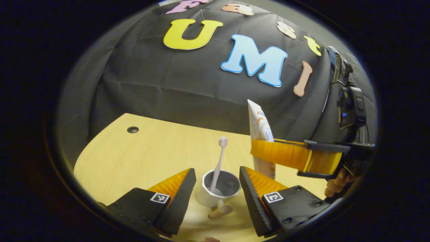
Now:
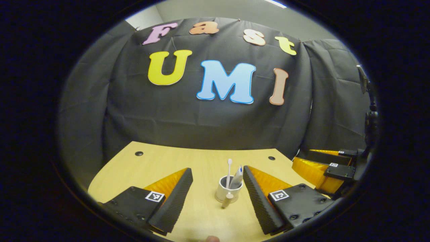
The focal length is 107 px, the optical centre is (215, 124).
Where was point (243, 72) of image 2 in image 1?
[275, 55]
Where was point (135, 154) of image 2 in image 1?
[128, 130]
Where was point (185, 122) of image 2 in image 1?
[201, 94]
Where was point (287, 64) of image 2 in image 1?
[313, 61]
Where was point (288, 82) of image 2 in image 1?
[310, 77]
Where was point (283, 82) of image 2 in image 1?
[307, 75]
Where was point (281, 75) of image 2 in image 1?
[307, 69]
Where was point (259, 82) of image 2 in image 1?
[289, 69]
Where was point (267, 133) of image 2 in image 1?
[282, 122]
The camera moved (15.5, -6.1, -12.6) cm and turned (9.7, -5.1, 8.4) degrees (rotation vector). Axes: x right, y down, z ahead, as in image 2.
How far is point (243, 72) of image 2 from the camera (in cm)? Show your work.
Match in image 1: (275, 55)
Lens distortion: too large to triangulate
Estimated depth ≈ 64.5 cm
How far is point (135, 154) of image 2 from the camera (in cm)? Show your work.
Match in image 1: (128, 130)
Lens distortion: too large to triangulate
Estimated depth ≈ 50.8 cm
